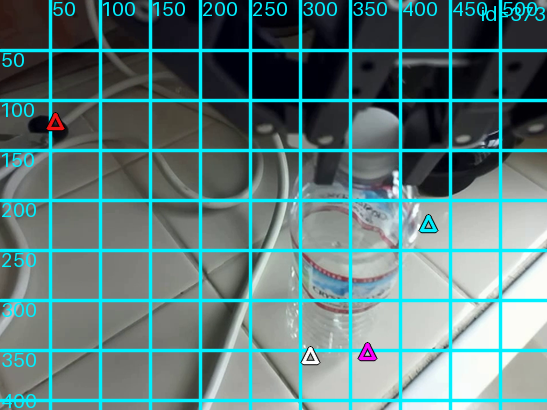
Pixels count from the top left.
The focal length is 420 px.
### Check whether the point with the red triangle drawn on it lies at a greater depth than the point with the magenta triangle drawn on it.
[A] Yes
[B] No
A

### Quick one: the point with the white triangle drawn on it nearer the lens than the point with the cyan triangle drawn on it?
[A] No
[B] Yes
B

